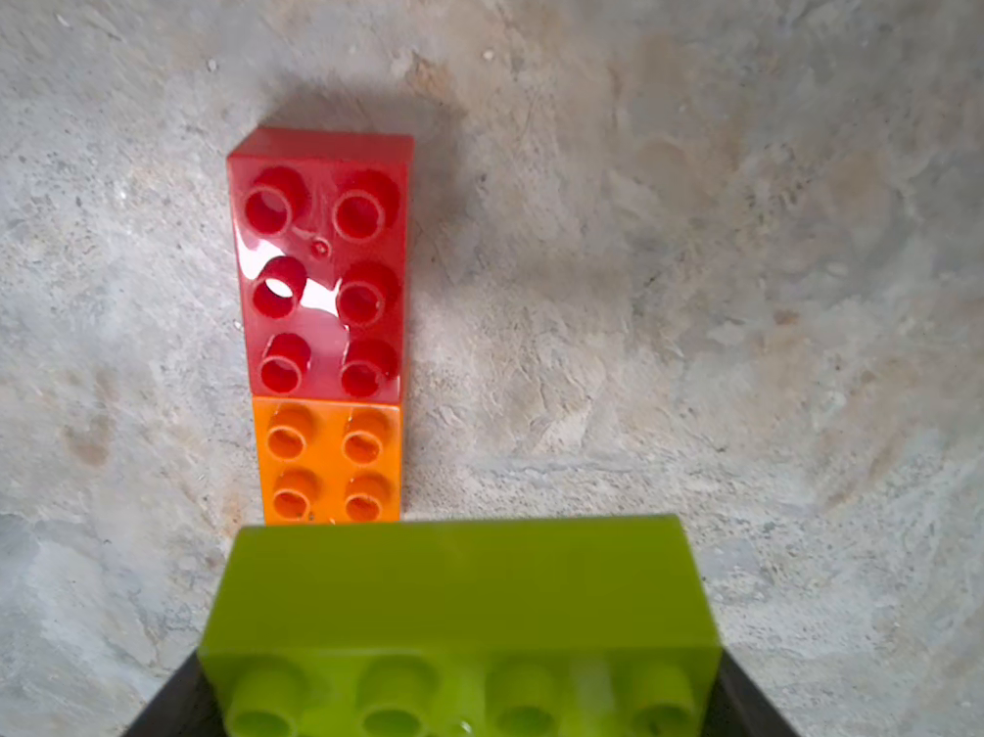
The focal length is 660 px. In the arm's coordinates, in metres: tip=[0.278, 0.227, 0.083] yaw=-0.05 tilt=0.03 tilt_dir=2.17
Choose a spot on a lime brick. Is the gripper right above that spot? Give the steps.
Lime brick: pixel (498, 656)
Where the gripper would land: (451, 672)
Gap right in the image ~ 0.006 m
Gap up in the image ~ 0.017 m
Image right, in the arm's axes = (cos(yaw), sin(yaw)) = (cos(-0.05), sin(-0.05)) = (0.999, -0.050)
Image up, in the arm's axes = (-sin(yaw), cos(yaw)) = (0.050, 0.999)
Move = gap right * image right + gap up * image up = 0.006 * (0.999, -0.050) + 0.017 * (0.050, 0.999) = (0.007, 0.017) m
New position = tip + move = (0.278, 0.227) + (0.007, 0.017) = (0.285, 0.244) m
Length of the move = sqrt(0.007**2 + 0.017**2) = 0.018 m
Lined up (within 0.02 m)? 0.018 < 0.02, so yes
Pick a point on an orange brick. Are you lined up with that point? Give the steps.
Orange brick: pixel (329, 447)
Where the gripper would land: (451, 672)
Gap right in the image ~ -0.028 m
Gap up in the image ~ -0.002 m
Image right, in the arm's axes = (cos(yaw), sin(yaw)) = (cos(-0.05), sin(-0.05)) = (0.999, -0.050)
Image up, in the arm's axes = (-sin(yaw), cos(yaw)) = (0.050, 0.999)
Move = gap right * image right + gap up * image up = -0.028 * (0.999, -0.050) + (-0.002) * (0.050, 0.999) = (-0.028, -0.001) m
New position = tip + move = (0.278, 0.227) + (-0.028, -0.001) = (0.250, 0.226) m
Length of the move = sqrt((-0.028)**2 + (-0.001)**2) = 0.028 m
Lined up (within 0.02 m)? 0.028 >= 0.02, so no
